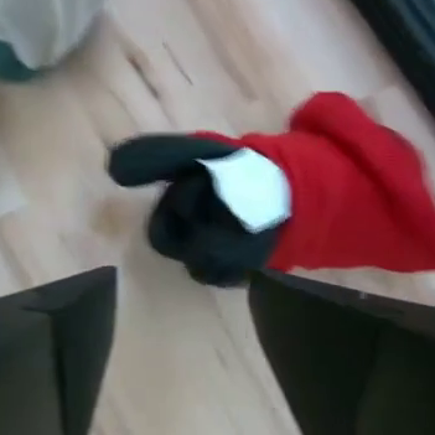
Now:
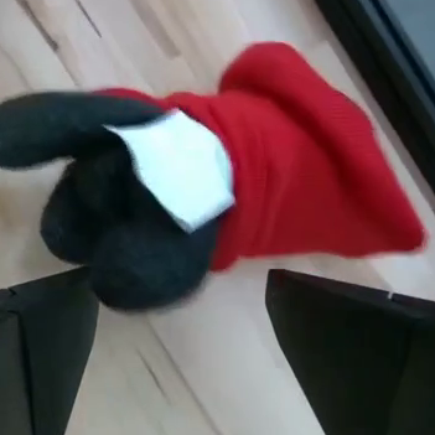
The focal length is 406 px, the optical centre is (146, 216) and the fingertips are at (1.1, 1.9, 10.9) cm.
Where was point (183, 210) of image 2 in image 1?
[248, 218]
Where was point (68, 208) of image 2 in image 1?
[166, 215]
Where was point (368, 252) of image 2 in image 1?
[416, 269]
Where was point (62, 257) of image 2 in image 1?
[159, 250]
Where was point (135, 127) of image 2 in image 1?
[217, 159]
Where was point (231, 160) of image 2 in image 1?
[289, 185]
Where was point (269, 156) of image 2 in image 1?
[321, 183]
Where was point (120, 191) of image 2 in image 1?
[203, 204]
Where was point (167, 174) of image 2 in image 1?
[239, 192]
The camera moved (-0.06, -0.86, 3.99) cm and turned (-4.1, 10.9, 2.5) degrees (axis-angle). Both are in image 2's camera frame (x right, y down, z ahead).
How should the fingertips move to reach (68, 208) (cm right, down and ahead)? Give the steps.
In image 1: (166, 215)
Lens distortion: small
Corrected for the turn = (166, 215) rotated by (4.1, -10.9, -2.5) degrees = (88, 186)
Shift in y = 186 − 208 = -22 px
Pixels from centre = 186 − 216 = -30 px
Depth = (focal length × move down − pixels from centre × move ahead) / shift = (406 × (-0.86) − (-30) × 3.99) / (-22) = (-349.16 − (-119.7)) / (-22) = -229.46 / (-22) = 10.4 cm
Right of the camera = (x − centre x) × depth / focal length = (68 − 146) × 10.4 / 406 = -2.0 cm
Down from the camera = (y − centre y) × depth / focal length = (208 − 216) × 10.4 / 406 = -0.2 cm
From the fingertips = (right, down, depth) − fingertips = (-2.0, -0.2, 10.4) − (1.1, 1.9, 10.9) = (-3.1, -2.1, -0.5) cm
Between the fingers? no
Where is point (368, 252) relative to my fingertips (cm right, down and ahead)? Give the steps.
In image 1: (416, 269)
Lens distortion: small
Corrected for the turn = (416, 269) rotated by (4.1, -10.9, -2.5) degrees = (316, 227)
Shift in x = 316 − 368 = -52 px
Pixels from centre = 316 − 146 = 170 px
Depth = (focal length × move right − pixels from centre × move ahead) / shift = (406 × (-0.06) − 170 × 3.99) / (-52) = (-24.36 − 678.3) / (-52) = -702.66 / (-52) = 13.5 cm
Right of the camera = (x − centre x) × depth / focal length = (368 − 146) × 13.5 / 406 = 7.4 cm
Down from the camera = (y − centre y) × depth / focal length = (252 − 216) × 13.5 / 406 = 1.2 cm
From the fingertips = (right, down, depth) − fingertips = (7.4, 1.2, 13.5) − (1.1, 1.9, 10.9) = (6.3, -0.7, 2.6) cm
Between the fingers? no
